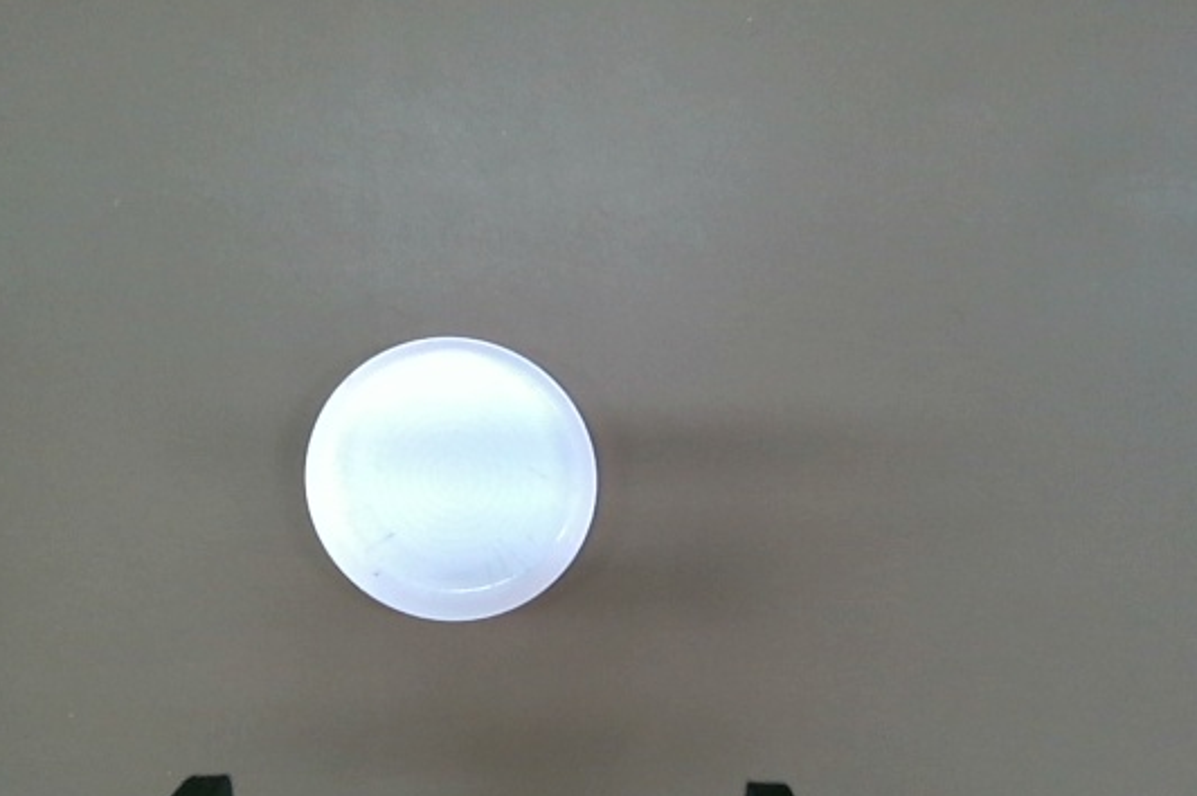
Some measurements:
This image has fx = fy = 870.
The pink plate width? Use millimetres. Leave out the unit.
185
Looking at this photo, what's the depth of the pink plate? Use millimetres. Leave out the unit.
566
